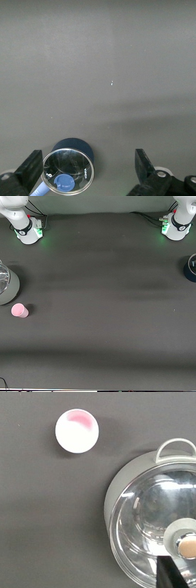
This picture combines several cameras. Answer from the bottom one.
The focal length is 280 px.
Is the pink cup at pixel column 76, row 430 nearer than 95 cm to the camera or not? Yes.
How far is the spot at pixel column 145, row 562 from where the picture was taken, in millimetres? Close to 525 mm.
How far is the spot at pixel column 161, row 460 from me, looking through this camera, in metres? Somewhere near 0.467 m.
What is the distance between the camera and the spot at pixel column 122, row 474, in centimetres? Approximately 53.1 cm.
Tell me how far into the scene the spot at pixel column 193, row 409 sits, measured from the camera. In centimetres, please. 56.1 cm from the camera.
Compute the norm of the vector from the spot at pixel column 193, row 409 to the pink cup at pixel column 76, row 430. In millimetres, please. About 241 mm.
